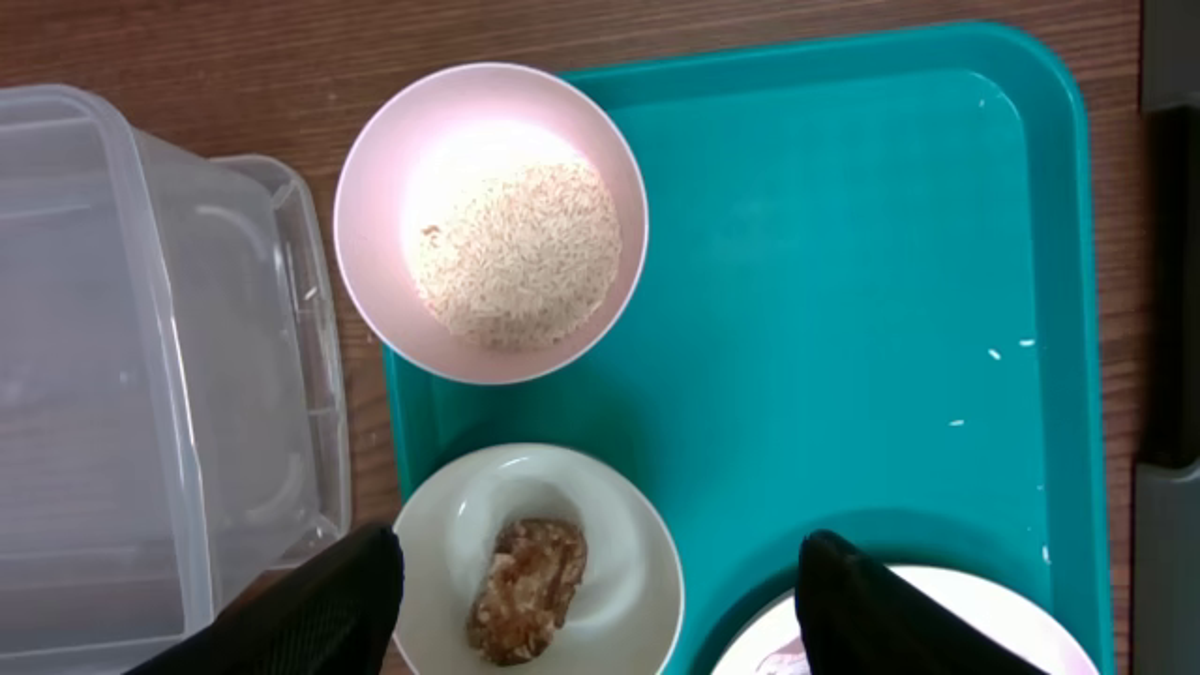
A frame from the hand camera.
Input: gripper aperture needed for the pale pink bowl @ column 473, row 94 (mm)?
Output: 120 millimetres
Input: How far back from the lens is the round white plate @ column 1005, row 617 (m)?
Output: 0.261 metres
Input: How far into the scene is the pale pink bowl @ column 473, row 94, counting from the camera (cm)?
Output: 23.3 centimetres
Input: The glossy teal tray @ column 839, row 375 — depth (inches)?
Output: 10.7 inches
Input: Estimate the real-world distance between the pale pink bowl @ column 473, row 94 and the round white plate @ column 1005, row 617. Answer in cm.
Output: 31.1 centimetres
